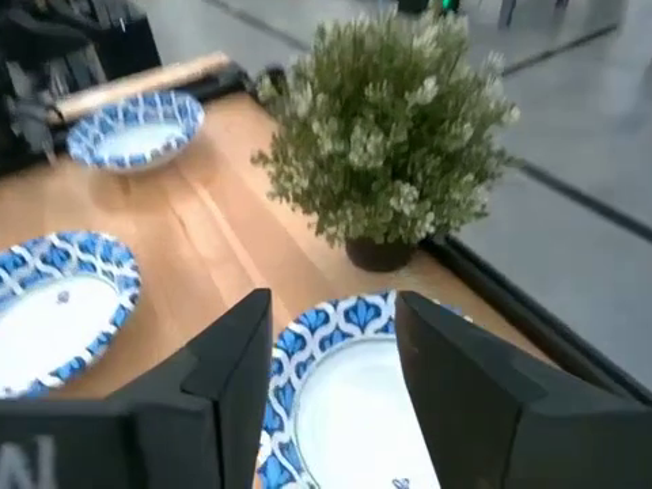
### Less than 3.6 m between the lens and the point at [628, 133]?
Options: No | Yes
Yes

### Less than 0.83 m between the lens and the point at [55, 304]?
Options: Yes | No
Yes

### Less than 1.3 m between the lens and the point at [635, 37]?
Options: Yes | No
No

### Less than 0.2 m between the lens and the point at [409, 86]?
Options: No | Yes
No

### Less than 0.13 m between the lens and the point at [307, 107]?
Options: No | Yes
No

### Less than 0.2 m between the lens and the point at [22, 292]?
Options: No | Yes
No

